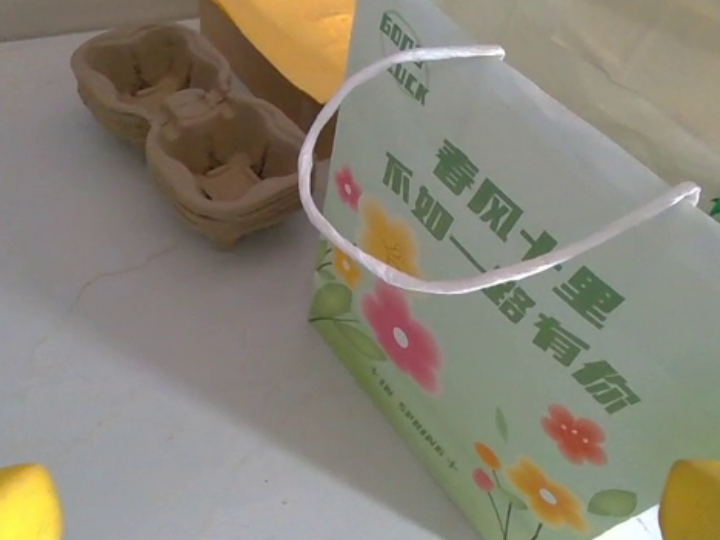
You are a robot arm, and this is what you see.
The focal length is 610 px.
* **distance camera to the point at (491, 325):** 10 inches
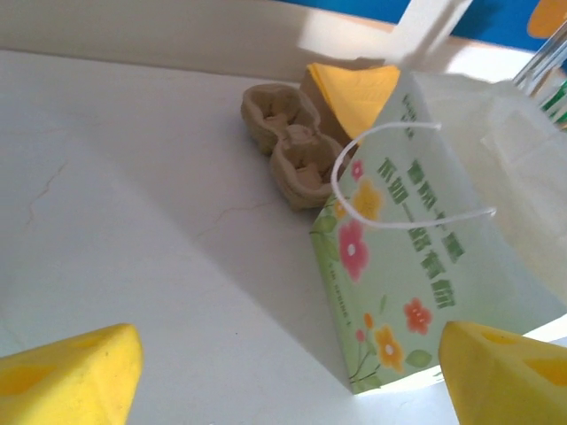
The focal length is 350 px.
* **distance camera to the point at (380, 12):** 24 inches
